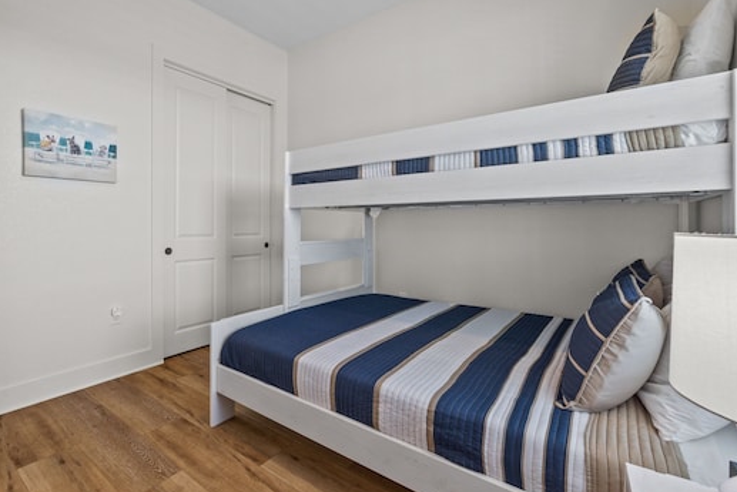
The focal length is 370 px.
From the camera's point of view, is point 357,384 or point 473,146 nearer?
point 357,384

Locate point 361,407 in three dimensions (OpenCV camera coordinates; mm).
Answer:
(-32, 541, 1287)

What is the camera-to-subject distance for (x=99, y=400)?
1.96 m

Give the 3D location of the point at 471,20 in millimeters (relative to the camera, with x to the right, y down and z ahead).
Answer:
(680, -1521, 2452)

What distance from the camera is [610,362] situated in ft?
3.42

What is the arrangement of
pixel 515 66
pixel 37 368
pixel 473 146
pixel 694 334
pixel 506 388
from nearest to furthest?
pixel 694 334 < pixel 506 388 < pixel 473 146 < pixel 37 368 < pixel 515 66

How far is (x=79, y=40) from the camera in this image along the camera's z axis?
1963mm

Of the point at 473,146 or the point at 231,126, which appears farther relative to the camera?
the point at 231,126

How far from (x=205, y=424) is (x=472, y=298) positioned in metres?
1.75

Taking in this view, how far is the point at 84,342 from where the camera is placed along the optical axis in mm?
2103

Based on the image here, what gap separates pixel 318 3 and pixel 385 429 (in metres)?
2.83

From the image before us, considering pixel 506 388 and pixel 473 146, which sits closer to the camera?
pixel 506 388

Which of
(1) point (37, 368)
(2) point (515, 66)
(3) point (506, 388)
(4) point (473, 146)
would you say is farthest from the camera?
(2) point (515, 66)

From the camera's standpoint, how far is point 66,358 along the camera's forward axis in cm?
203

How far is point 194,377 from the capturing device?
229 cm

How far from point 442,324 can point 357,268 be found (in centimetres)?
132

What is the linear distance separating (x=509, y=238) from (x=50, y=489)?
2.50 metres

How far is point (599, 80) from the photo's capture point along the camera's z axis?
2100 millimetres

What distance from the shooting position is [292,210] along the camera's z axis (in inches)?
83.7

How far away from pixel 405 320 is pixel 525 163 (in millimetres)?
979

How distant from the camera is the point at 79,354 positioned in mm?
2080

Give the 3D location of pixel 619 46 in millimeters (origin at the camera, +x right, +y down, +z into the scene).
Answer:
(1347, -1089, 2058)

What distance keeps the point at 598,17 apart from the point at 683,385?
89.6 inches
